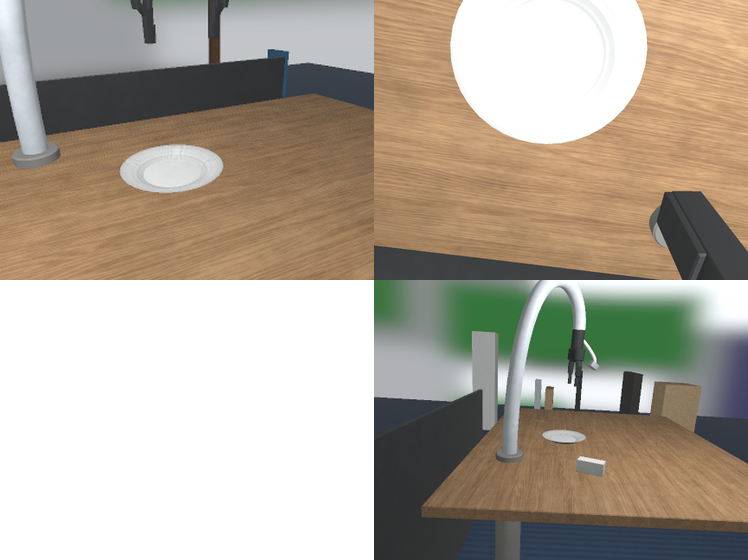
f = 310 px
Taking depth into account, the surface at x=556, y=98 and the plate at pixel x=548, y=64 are 3.8 cm apart.
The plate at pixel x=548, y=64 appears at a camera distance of 30.6 cm.
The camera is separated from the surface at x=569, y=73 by 31.3 cm.
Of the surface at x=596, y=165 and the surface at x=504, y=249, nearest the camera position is the surface at x=596, y=165.
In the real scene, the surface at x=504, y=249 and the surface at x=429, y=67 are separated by 29.0 cm, point to point.
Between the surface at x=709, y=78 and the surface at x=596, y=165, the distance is 15.7 cm.
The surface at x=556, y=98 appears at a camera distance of 32.7 cm.
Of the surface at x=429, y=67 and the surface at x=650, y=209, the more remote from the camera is the surface at x=650, y=209.
